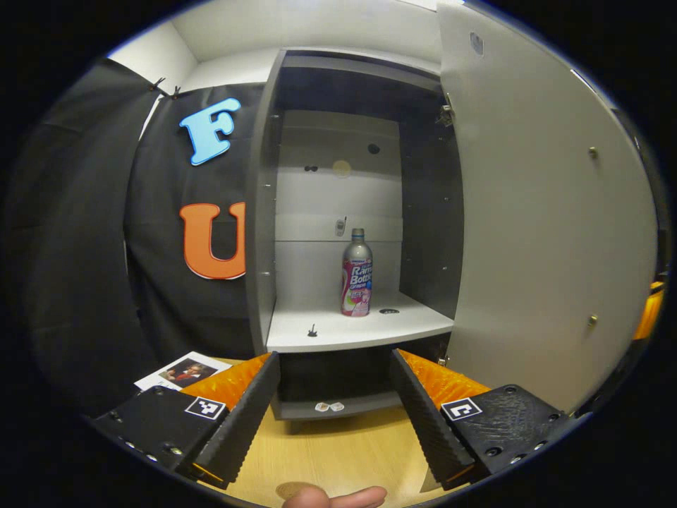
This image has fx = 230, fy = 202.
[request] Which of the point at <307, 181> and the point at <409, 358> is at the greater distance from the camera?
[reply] point at <307, 181>
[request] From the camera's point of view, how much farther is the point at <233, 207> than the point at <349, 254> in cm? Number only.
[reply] 26.8
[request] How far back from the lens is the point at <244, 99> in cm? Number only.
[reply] 66.9
